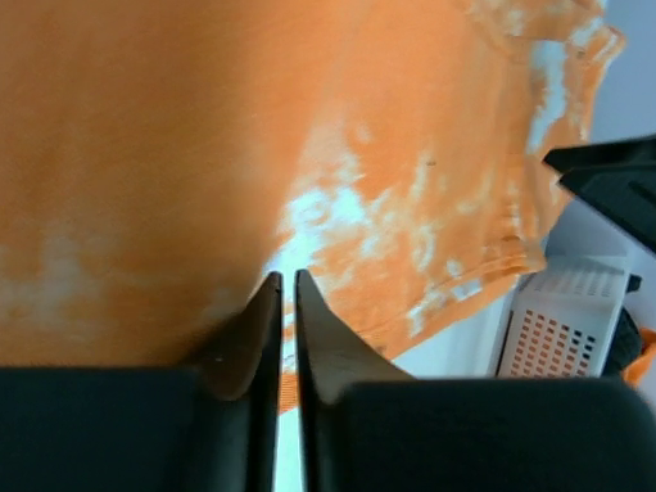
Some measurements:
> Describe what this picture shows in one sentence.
A dark gripper is over an orange and white tie-dye-patterned garment, with a white perforated plastic basket and another dark gripper-like tip at the right.
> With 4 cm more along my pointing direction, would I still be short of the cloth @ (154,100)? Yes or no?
No.
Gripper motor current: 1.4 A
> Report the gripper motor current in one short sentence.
The gripper motor current is 1.4 A.
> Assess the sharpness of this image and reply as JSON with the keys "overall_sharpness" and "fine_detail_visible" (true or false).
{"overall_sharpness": "soft", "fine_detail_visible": false}
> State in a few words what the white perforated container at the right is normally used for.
Holding laundry or other items
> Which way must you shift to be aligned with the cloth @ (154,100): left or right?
My answer: left.
